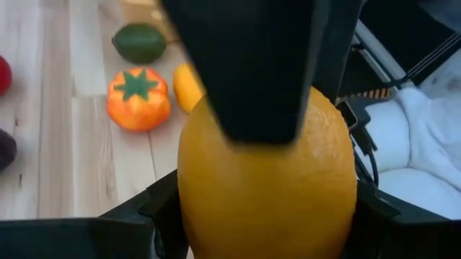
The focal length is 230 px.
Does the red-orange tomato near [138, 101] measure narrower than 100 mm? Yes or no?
Yes
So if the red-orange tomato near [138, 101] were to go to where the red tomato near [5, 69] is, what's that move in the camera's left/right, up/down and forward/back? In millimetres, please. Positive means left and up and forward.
+164, +40, +12
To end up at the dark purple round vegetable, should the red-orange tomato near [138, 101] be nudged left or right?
left
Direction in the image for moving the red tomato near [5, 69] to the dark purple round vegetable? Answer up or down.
down
